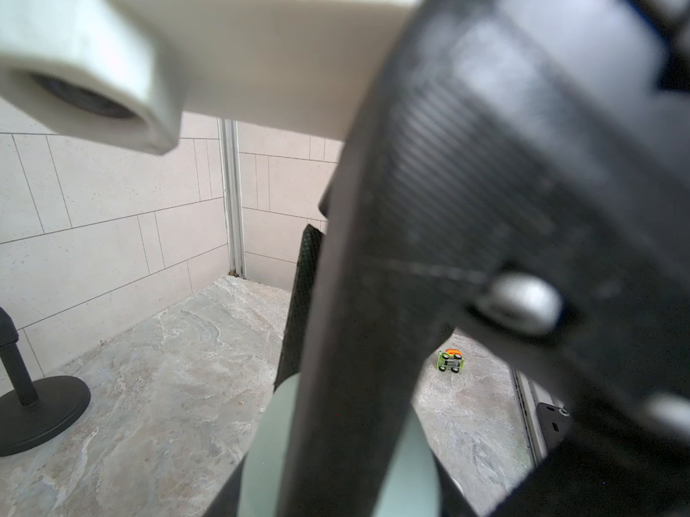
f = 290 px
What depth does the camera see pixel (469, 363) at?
56.3 cm
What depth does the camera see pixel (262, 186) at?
77.2 cm
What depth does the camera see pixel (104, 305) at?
54.0 cm
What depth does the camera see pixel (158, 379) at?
45.6 cm
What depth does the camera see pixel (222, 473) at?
33.4 cm
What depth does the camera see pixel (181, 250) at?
68.2 cm
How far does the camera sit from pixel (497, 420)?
44.3 cm
